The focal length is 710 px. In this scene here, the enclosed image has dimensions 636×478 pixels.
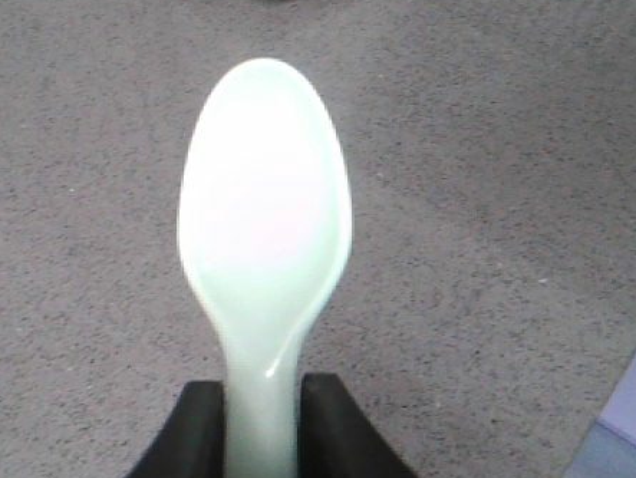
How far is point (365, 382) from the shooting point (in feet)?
1.437

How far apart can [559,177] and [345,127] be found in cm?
16.3

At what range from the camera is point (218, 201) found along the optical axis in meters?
0.131

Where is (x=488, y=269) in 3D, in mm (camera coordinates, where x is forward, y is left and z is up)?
(488, -114, -20)

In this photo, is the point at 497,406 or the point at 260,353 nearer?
the point at 260,353

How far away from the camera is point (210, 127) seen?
139 mm

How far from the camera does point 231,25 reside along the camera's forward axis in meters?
0.643

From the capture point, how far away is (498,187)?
1.743 ft

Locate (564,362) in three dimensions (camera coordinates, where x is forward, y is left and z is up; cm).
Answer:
(44.9, -15.0, -7.6)

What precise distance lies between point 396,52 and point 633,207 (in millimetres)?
229

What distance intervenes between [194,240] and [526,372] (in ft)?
1.178

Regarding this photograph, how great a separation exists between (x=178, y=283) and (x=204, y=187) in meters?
0.354

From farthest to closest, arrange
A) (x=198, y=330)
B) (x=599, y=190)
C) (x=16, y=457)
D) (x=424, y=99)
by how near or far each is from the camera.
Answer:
(x=424, y=99) → (x=599, y=190) → (x=198, y=330) → (x=16, y=457)

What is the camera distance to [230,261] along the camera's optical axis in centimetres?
12.7

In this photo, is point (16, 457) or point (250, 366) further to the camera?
point (16, 457)

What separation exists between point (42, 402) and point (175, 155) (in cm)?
21.5

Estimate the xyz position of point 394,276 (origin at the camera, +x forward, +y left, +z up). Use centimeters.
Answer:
(48.4, -5.1, -2.5)

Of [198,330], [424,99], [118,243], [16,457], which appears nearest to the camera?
[16,457]

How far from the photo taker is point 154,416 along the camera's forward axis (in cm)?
41.9

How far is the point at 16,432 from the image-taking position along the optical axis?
0.409 metres

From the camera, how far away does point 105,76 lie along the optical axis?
0.602 m

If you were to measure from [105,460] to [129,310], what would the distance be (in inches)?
3.98
